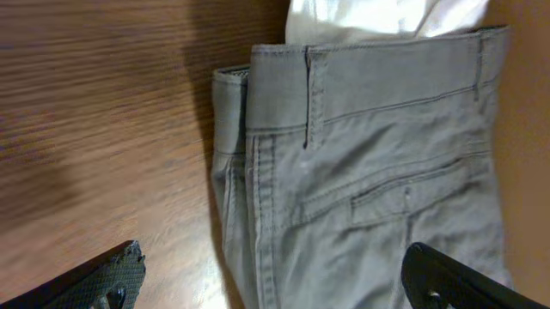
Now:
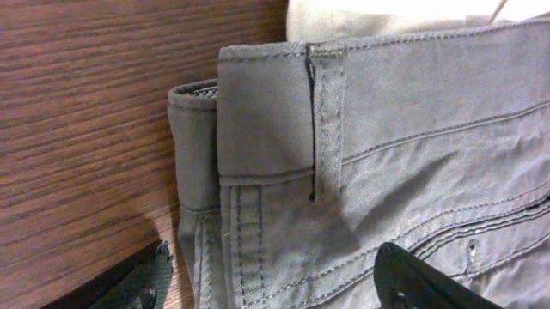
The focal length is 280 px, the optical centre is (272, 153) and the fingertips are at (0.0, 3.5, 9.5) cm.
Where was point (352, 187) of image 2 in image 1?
[329, 141]
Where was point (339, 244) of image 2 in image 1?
[320, 180]
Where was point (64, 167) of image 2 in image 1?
[139, 122]
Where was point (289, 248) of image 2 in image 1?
[289, 180]
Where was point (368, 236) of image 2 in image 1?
[338, 177]
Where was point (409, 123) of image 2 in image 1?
[365, 100]
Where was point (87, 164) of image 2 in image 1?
[154, 121]
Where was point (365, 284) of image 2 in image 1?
[336, 210]
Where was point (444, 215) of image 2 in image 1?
[388, 168]
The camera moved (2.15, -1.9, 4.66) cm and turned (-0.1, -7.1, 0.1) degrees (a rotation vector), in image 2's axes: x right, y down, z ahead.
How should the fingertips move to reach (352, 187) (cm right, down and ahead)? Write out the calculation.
Match in image 1: (329, 141)
Lens distortion: small
Without the rotation = (329, 141) rotated by (0.1, 7.1, -0.1) degrees = (366, 140)
Disparity in y = 140 − 187 = -47 px
Pixels from centre = 140 − 153 = -13 px
Depth = (focal length × move down − pixels from centre × move ahead) / disparity = (280 × (-1.9) − (-13) × 4.66) / (-47) = (-532 − (-60.58)) / (-47) = -471.42 / (-47) = 10.0 cm
Right of the camera = (x − centre x) × depth / focal length = (352 − 272) × 10.0 / 280 = 2.9 cm
Down from the camera = (y − centre y) × depth / focal length = (187 − 153) × 10.0 / 280 = 1.2 cm
From the fingertips = (right, down, depth) − fingertips = (2.9, 1.2, 10.0) − (0.0, 3.5, 9.5) = (2.9, -2.3, 0.5) cm
Between the fingers? no
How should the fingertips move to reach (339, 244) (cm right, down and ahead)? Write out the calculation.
Match in image 1: (320, 180)
Lens distortion: small
Without the rotation = (320, 180) rotated by (0.1, 7.1, -0.1) degrees = (357, 180)
Disparity in y = 180 − 244 = -64 px
Pixels from centre = 180 − 153 = 27 px
Depth = (focal length × move down − pixels from centre × move ahead) / disparity = (280 × (-1.9) − 27 × 4.66) / (-64) = (-532 − 125.82) / (-64) = -657.82 / (-64) = 10.3 cm
Right of the camera = (x − centre x) × depth / focal length = (339 − 272) × 10.3 / 280 = 2.5 cm
Down from the camera = (y − centre y) × depth / focal length = (244 − 153) × 10.3 / 280 = 3.3 cm
From the fingertips = (right, down, depth) − fingertips = (2.5, 3.3, 10.3) − (0.0, 3.5, 9.5) = (2.5, -0.2, 0.8) cm
Between the fingers? maybe
